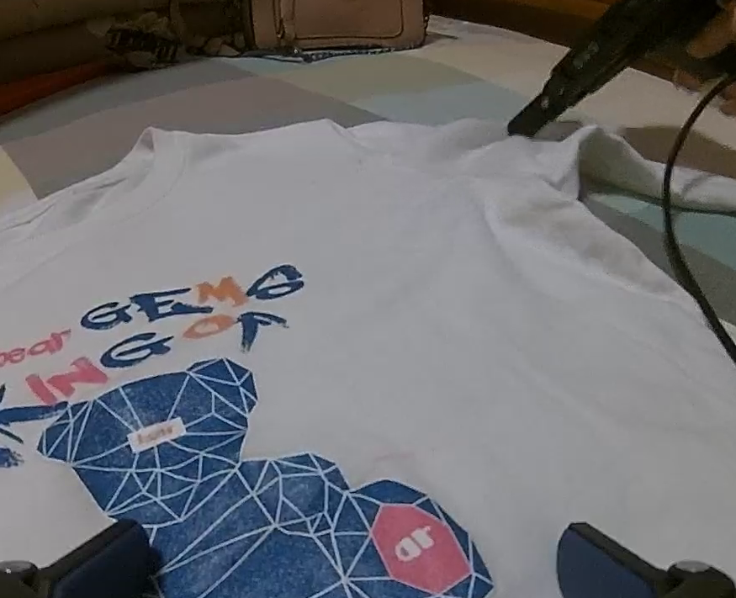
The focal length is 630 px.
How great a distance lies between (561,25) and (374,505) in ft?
2.729

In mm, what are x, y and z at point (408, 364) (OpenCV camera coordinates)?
(13, 21, 198)

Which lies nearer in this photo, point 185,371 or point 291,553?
point 291,553

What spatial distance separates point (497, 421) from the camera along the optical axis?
17.8 cm

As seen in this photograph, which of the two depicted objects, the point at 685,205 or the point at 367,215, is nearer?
the point at 367,215

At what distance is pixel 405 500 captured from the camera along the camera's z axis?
15.3cm

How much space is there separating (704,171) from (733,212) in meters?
0.066

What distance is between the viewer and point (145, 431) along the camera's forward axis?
17.0 cm

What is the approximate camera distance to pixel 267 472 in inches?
6.27

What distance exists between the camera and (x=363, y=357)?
201 millimetres

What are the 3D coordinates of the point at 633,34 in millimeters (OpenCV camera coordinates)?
(159, -163, 330)

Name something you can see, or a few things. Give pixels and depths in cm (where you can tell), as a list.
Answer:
- white T-shirt (446, 336): 21.2 cm
- black cable (693, 288)
- pink handbag (336, 3): 64.2 cm

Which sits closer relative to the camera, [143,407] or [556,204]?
[143,407]

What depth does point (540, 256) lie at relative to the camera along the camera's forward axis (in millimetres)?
259

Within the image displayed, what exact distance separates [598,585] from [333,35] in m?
0.649

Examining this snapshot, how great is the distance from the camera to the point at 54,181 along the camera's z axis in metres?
0.334

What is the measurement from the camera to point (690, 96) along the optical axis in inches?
24.95

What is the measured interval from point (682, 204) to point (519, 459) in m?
0.241
